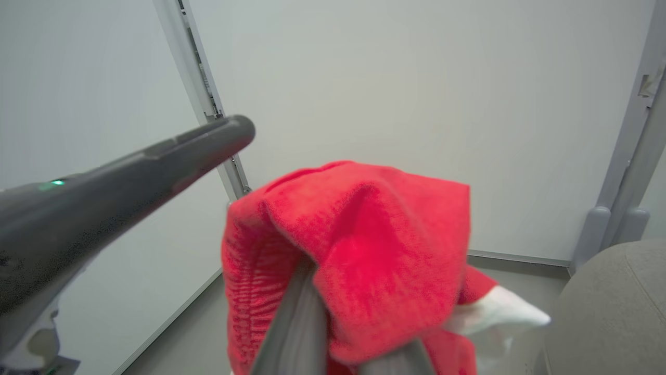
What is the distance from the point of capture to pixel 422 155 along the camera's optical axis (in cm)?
61.5

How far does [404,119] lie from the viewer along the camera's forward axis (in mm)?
593

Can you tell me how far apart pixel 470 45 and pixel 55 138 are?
30.51 inches

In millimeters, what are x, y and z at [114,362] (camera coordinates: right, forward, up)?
(-471, 523, -380)

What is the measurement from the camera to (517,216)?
59.5 cm

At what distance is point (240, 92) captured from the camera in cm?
72.7

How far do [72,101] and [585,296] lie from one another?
87.1 cm

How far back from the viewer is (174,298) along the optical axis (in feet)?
2.105

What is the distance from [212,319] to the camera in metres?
0.716

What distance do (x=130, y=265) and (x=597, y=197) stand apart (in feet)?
3.311

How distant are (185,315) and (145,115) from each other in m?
0.567

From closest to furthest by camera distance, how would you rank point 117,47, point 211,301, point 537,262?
point 117,47 → point 537,262 → point 211,301

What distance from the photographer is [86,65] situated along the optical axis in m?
0.455

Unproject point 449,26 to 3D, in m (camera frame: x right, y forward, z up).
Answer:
(0.223, 0.480, 0.306)

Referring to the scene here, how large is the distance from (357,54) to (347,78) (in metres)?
0.056

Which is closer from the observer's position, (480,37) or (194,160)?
(194,160)

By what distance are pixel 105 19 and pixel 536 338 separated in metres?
1.093

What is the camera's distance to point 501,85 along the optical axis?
0.493 meters

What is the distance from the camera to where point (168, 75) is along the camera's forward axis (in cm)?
60.2

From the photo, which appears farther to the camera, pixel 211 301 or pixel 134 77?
pixel 211 301

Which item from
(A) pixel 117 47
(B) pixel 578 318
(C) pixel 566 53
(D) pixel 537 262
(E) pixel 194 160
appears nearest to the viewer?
(E) pixel 194 160

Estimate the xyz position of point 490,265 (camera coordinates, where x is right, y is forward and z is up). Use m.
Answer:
(0.450, 0.721, -0.226)

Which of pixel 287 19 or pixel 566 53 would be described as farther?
pixel 287 19
